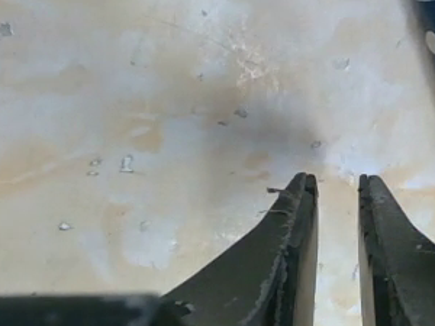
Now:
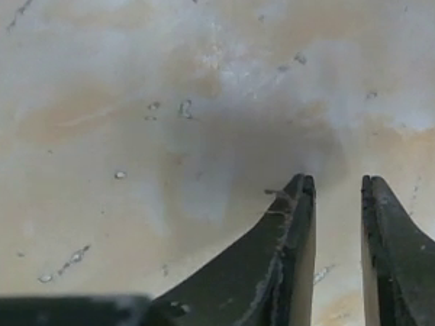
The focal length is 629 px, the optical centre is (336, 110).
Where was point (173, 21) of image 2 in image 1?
[111, 82]
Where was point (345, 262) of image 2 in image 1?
hidden
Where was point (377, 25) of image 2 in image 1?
[319, 78]
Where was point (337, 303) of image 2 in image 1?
out of view
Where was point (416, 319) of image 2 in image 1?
on the gripper
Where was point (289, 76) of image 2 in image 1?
[230, 129]
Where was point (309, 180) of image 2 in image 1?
on the gripper
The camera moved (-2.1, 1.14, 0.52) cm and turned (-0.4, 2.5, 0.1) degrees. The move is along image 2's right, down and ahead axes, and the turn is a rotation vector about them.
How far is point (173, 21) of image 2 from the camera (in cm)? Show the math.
Same point in image 1: (111, 82)
Lens distortion: small
Corrected for the turn = (111, 82) rotated by (0.4, -2.5, -0.1) degrees = (79, 78)
Disparity in x = 79 - 173 = -94 px
Pixels from centre = 79 - 336 = -257 px
Depth = (focal length · move right - pixels from centre · move ahead) / disparity = (629 · (-2.1) - (-257) · 0.52) / (-94) = (-1320.9 - (-133.64)) / (-94) = -1187.26 / (-94) = 12.6 cm
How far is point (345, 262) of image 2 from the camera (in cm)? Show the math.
Same point in image 1: hidden, so can't triangulate
Depth ≈ 16.6 cm
